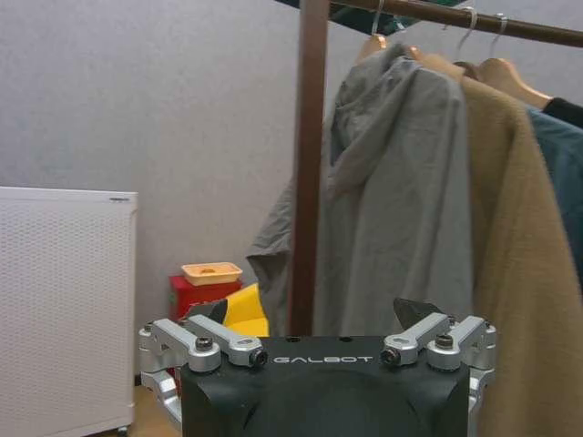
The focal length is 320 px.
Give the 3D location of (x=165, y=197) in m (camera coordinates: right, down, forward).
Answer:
(-0.437, -0.085, 1.185)

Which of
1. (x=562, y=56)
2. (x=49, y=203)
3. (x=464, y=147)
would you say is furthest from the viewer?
(x=562, y=56)

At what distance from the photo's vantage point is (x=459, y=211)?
0.27m

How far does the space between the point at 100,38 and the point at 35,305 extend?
0.85 m

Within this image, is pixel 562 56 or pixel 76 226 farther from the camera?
pixel 562 56

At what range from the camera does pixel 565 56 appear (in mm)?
1163

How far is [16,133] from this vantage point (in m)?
0.97

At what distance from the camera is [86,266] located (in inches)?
33.28

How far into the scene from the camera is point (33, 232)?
788 millimetres

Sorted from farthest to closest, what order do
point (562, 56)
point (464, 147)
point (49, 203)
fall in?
point (562, 56), point (49, 203), point (464, 147)

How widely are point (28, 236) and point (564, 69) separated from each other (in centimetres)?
181.1

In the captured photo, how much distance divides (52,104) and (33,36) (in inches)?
7.74

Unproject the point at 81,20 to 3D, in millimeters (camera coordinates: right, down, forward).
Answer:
(-646, -640, 1013)

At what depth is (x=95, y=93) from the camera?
1.05m

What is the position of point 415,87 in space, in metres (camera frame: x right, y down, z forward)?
(0.127, -0.127, 0.304)

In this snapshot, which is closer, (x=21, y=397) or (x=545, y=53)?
(x=21, y=397)

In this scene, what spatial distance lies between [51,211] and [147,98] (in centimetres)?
52.8

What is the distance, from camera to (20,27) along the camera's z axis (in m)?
0.95

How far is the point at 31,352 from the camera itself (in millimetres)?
819

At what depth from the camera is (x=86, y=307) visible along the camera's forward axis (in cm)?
85.8

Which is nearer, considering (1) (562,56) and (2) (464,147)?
(2) (464,147)

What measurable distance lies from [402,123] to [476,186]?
0.09 meters

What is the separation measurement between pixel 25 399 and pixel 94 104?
34.73 inches
